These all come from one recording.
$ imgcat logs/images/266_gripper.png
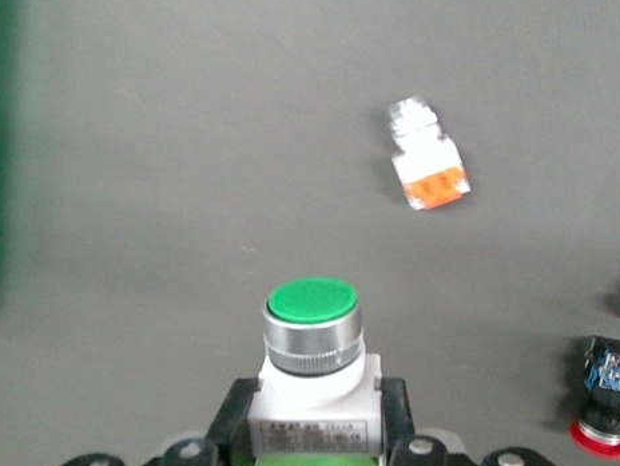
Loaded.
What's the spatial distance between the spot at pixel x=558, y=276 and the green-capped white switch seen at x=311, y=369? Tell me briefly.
Roughly 10.3 inches.

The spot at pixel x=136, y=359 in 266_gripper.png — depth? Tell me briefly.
Close to 16.3 inches.

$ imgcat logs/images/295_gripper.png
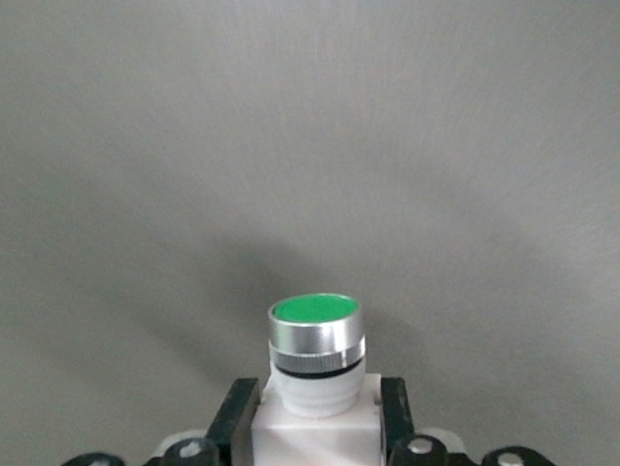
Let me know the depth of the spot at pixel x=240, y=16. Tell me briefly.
Close to 7.5 inches.

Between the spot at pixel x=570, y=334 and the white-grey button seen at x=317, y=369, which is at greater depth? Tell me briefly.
The spot at pixel x=570, y=334 is further.

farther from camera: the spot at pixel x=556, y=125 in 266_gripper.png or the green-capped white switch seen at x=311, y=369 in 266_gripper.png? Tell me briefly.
The spot at pixel x=556, y=125 in 266_gripper.png is further.

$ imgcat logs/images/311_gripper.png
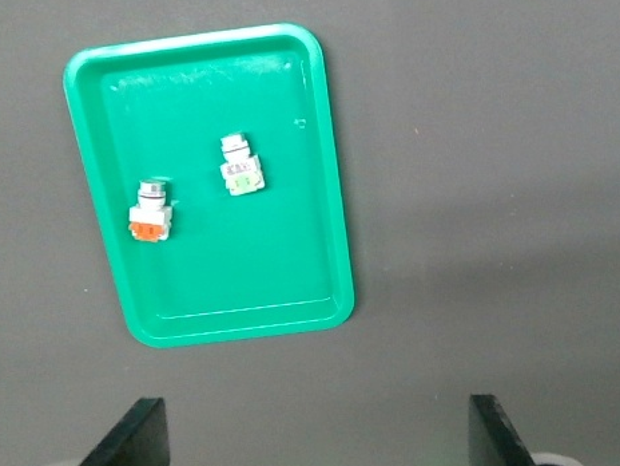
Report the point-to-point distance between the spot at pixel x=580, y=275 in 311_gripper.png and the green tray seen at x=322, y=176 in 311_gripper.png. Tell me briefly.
Somewhere around 12.9 inches.

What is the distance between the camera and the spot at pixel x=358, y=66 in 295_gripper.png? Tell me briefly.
7.4 inches from the camera.

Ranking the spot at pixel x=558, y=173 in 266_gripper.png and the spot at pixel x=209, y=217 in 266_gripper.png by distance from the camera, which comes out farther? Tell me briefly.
The spot at pixel x=209, y=217 in 266_gripper.png sits farther back.

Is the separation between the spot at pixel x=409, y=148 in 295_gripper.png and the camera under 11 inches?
Yes.

